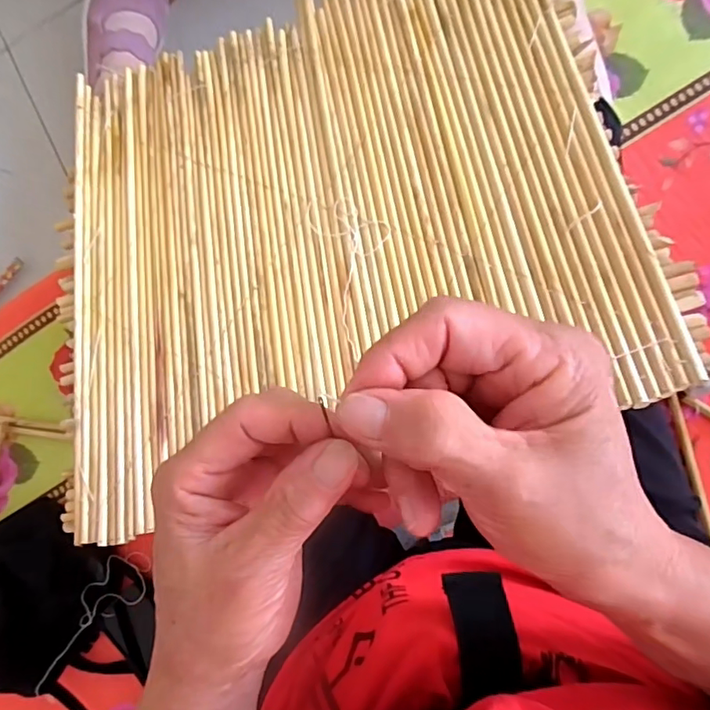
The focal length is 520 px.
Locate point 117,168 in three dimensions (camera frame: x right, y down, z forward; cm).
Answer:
(-25.6, -19.2, 54.5)

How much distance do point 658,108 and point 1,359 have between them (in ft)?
3.076

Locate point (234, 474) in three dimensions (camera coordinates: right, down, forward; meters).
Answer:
(-0.050, 0.050, 0.203)

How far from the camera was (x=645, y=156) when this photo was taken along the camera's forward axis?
0.710m

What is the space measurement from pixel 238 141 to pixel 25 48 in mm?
560

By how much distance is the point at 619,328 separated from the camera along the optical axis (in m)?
0.373

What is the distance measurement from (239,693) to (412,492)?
0.405 ft

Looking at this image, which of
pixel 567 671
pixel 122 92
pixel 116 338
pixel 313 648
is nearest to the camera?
pixel 567 671

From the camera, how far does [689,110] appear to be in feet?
2.327

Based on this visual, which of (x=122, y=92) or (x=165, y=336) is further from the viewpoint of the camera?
(x=122, y=92)

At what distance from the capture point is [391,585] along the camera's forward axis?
1.073ft

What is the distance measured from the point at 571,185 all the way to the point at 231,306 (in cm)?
28.4

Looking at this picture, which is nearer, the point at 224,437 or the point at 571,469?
the point at 571,469

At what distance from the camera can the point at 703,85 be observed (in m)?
0.709

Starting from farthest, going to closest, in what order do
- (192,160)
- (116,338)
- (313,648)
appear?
(192,160) > (116,338) > (313,648)

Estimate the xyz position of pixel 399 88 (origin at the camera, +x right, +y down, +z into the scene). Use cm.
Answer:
(3.4, -23.6, 50.3)

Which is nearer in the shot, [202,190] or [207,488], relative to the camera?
[207,488]

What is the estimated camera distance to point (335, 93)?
516 millimetres

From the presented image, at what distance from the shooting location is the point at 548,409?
16.7 cm

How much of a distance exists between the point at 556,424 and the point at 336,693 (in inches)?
9.32

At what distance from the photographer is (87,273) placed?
50.2 centimetres

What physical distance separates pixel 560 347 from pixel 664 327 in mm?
242

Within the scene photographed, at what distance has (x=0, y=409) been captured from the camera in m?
0.709
